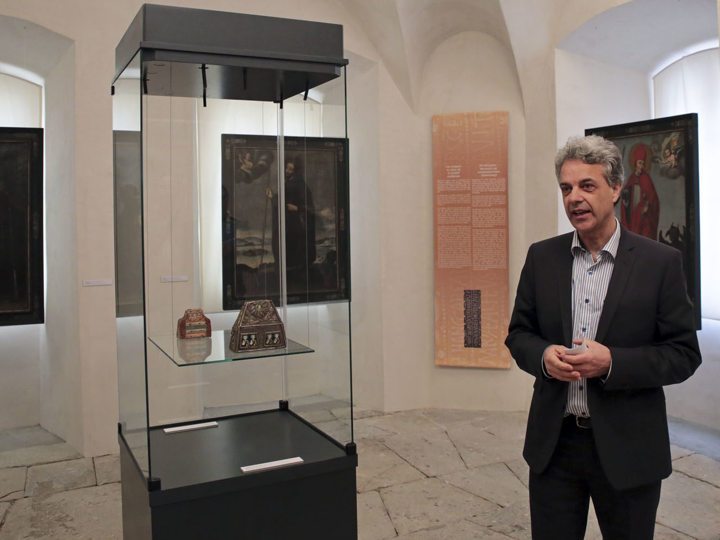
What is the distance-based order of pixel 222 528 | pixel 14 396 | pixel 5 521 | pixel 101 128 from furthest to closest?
1. pixel 14 396
2. pixel 101 128
3. pixel 5 521
4. pixel 222 528

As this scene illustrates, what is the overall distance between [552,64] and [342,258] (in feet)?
15.6

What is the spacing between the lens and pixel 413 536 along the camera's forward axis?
448 centimetres

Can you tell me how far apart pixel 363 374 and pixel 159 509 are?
17.8 ft

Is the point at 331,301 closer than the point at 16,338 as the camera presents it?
Yes

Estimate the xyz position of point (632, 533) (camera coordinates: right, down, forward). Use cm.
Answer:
(89, 86, 229)

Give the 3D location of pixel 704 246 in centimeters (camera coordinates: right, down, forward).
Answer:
(334, -22, 668)

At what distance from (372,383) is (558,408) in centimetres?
543

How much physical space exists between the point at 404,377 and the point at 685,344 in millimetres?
5458

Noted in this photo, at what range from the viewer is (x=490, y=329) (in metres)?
7.41

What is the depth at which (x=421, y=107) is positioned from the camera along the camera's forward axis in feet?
25.1

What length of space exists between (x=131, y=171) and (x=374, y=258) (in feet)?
16.4

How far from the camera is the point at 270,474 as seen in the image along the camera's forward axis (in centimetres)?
255

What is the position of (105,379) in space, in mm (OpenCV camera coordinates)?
(-2189, 950, 6408)

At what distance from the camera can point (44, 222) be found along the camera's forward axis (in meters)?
7.20

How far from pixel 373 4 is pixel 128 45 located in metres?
4.71

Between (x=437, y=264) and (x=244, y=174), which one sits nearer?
(x=244, y=174)

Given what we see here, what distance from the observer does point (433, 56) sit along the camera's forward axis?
301 inches

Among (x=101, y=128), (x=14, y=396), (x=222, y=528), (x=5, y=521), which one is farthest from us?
(x=14, y=396)

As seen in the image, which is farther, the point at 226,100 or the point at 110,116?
the point at 110,116

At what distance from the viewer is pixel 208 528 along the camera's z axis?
248cm

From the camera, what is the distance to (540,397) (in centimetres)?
243

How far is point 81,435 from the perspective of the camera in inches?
250
